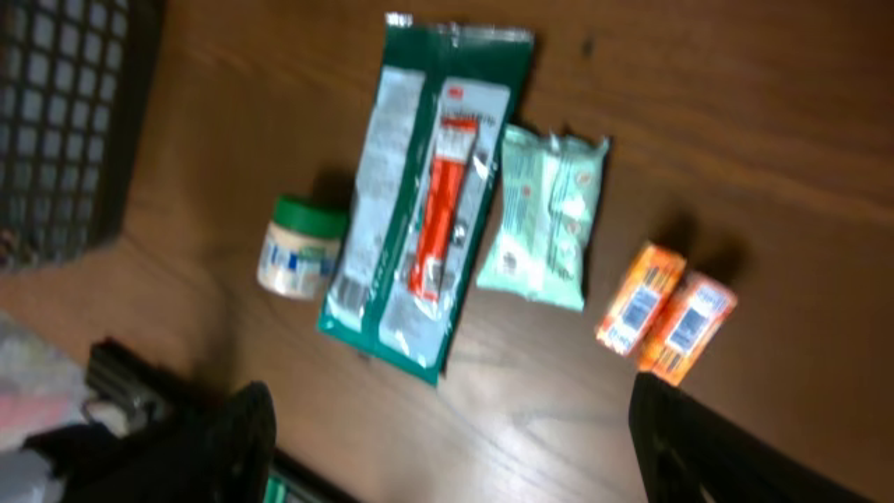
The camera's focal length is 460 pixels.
**Would lining up on the pale green packet at (532, 270) mean heading right?
[A] No
[B] Yes**
B

**Tell me how much farther the gripper must advance to line up with the pale green packet at (532, 270).
[A] 396 millimetres
[B] 242 millimetres**
B

